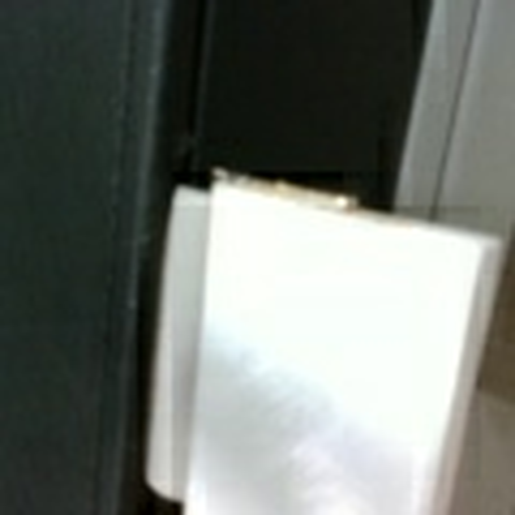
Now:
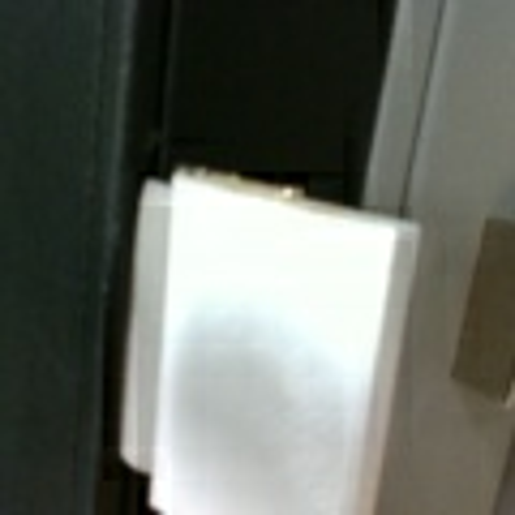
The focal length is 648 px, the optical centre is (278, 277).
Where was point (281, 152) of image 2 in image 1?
[314, 155]
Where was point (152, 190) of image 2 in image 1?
[184, 199]
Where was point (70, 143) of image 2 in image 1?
[92, 147]
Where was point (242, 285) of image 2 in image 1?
[293, 303]
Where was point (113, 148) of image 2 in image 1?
[143, 152]
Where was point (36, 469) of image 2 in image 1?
[52, 491]
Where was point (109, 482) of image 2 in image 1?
[134, 507]
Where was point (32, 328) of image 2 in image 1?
[47, 342]
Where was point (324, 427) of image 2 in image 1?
[389, 459]
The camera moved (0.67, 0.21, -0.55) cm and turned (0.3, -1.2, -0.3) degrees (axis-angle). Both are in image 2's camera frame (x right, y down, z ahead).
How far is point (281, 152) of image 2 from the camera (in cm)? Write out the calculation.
In image 1: (314, 155)
Lens distortion: small
Corrected for the turn = (314, 155) rotated by (-0.3, 1.2, 0.3) degrees = (328, 159)
Disparity in x = 328 - 281 = 47 px
Pixels from centre = 328 - 278 = 50 px
Depth = (focal length * move right - pixels from centre * move ahead) / disparity = (648 * 0.67 - 50 * (-0.55)) / 47 = (434.16 - (-27.5)) / 47 = 461.66 / 47 = 9.8 cm
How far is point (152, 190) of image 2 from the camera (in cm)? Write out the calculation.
In image 1: (184, 199)
Lens distortion: small
Corrected for the turn = (184, 199) rotated by (-0.3, 1.2, 0.3) degrees = (198, 202)
Disparity in x = 198 - 152 = 46 px
Pixels from centre = 198 - 278 = -80 px
Depth = (focal length * move right - pixels from centre * move ahead) / disparity = (648 * 0.67 - (-80) * (-0.55)) / 46 = (434.16 - 44) / 46 = 390.16 / 46 = 8.5 cm
